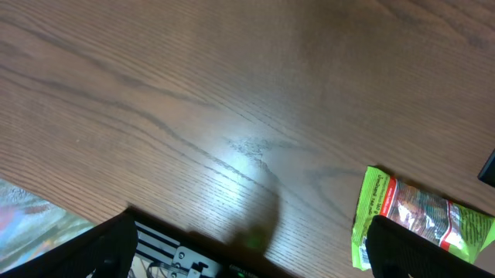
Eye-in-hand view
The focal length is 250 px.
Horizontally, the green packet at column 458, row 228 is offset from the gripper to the right.
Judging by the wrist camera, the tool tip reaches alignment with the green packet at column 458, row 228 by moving down.
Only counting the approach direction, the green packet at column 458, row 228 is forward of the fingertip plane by 14 centimetres.
